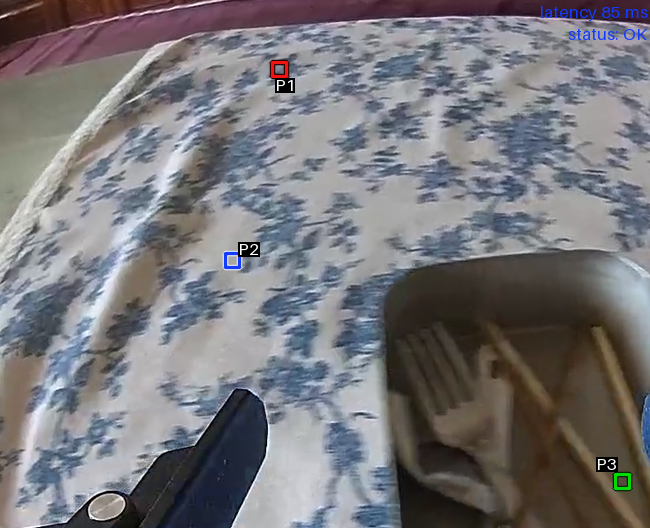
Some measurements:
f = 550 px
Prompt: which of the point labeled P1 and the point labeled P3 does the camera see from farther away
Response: point labeled P1

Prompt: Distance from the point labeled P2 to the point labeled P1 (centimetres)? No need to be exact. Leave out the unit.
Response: 28

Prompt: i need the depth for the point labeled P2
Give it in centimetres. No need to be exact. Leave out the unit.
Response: 34

